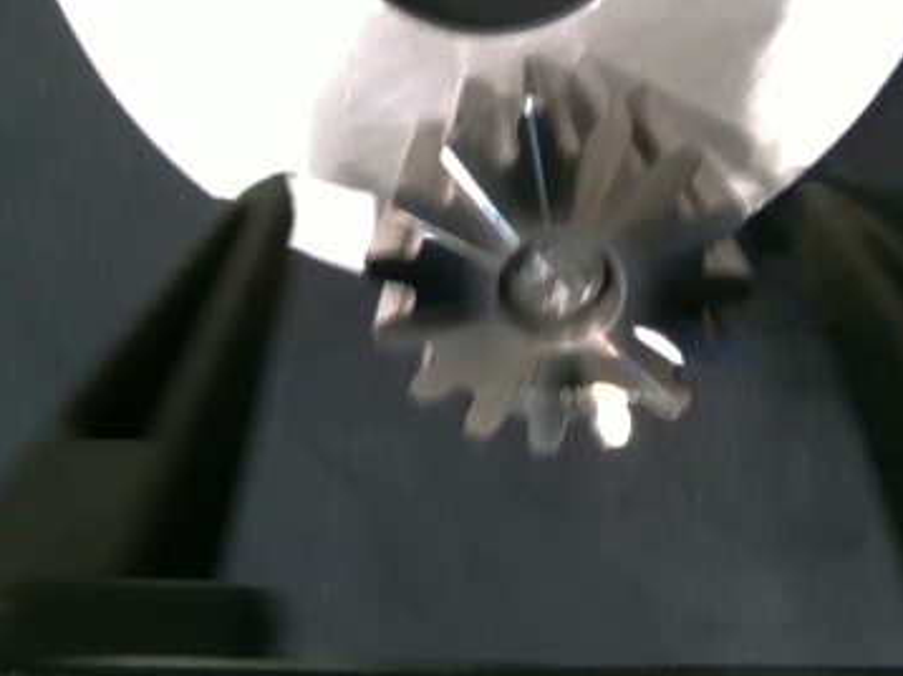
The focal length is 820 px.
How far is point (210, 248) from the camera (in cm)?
10.5
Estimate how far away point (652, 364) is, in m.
0.112
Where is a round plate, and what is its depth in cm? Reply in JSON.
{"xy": [273, 74], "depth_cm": 13.3}
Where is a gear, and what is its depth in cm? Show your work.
Pixel: (556, 245)
Edges: (383, 216), (717, 305)
Size in pixels = sqrt((717 - 383)^2 + (305 - 216)^2) = 346 px
Real size ≈ 4.8 cm
Depth = focal length * real size / size in pixels = 820 * 4.8 / 346 = 11.4 cm
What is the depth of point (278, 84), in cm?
13.4
